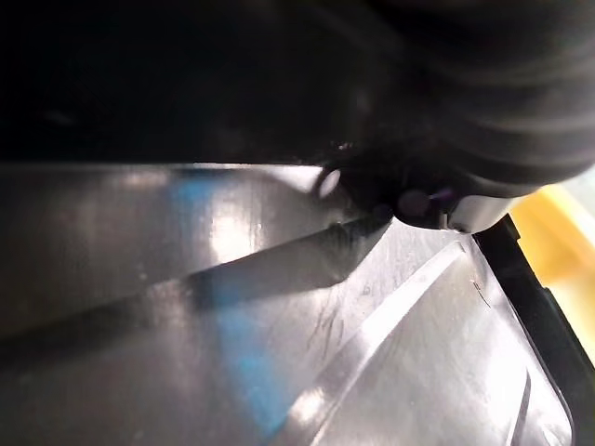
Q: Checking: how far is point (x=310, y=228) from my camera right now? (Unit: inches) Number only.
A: 3
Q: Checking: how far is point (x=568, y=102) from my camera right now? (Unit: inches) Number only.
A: 2
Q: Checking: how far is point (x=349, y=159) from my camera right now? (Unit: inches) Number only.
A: 3
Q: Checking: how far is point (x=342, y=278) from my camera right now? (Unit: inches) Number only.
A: 3
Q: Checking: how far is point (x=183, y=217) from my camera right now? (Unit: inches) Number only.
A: 2
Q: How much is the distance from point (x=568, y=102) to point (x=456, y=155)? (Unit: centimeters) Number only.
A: 2
